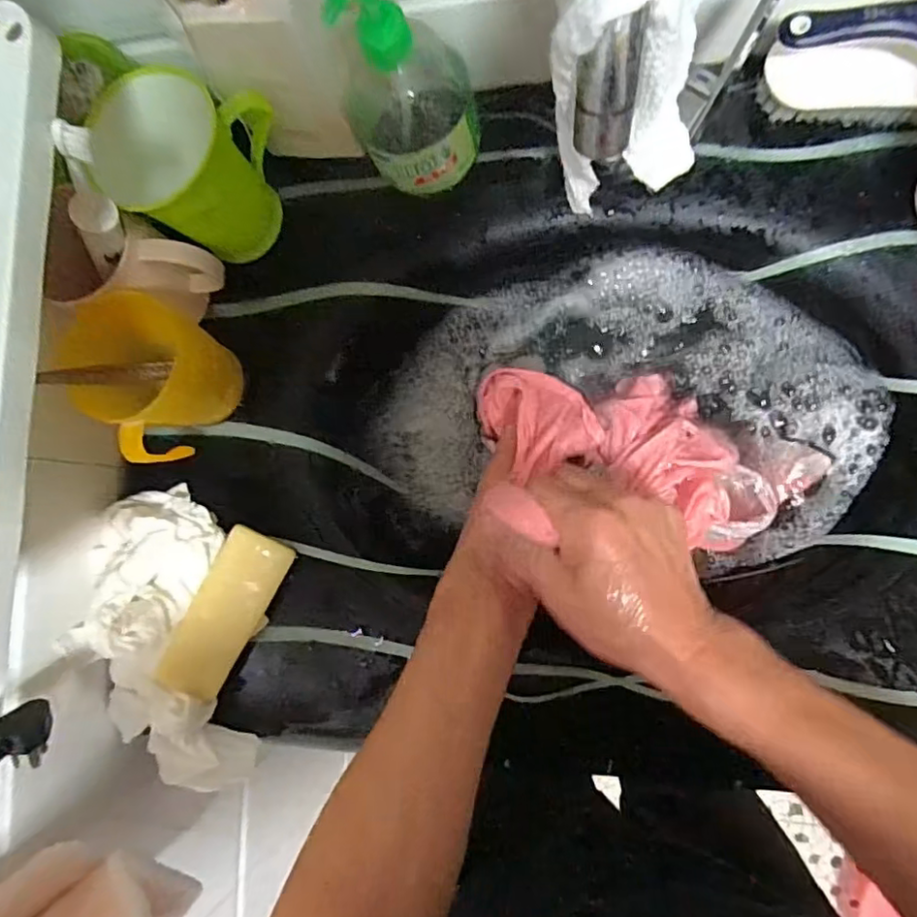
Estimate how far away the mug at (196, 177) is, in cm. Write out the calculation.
Edges: (108, 85), (264, 254)
Actual size ≈ 17.3 cm
Apparent size = √((264 − 108)² + (254 − 85)²) = 230 px
Focal length ≈ 600 px
Distance from the camera = focal length × actual size / apparent size = 600 × 17.3 / 230 = 45.1 cm
